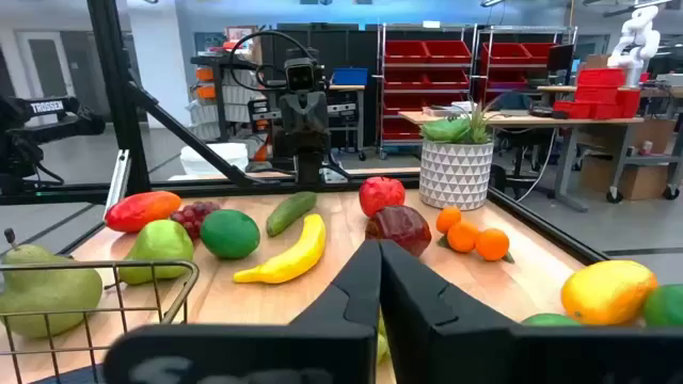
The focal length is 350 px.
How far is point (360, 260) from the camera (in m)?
0.087
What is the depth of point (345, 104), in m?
4.348
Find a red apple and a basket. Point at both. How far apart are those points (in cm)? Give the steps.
Red apple: at (382, 191), depth ≈ 57.4 cm
Basket: at (75, 350), depth ≈ 29.2 cm
Difference across the image ≈ 32.5 cm
Depth difference = 57.4 - 29.2 = 28.2 cm
Straight-line distance = √(difference across the image² + depth difference²) = √(32.5² + 28.2²) = 43.0 cm
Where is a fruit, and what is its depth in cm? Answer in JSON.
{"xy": [608, 288], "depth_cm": 33.4}
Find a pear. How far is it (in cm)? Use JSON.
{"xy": [162, 244], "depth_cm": 41.2}
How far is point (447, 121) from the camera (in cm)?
66.0
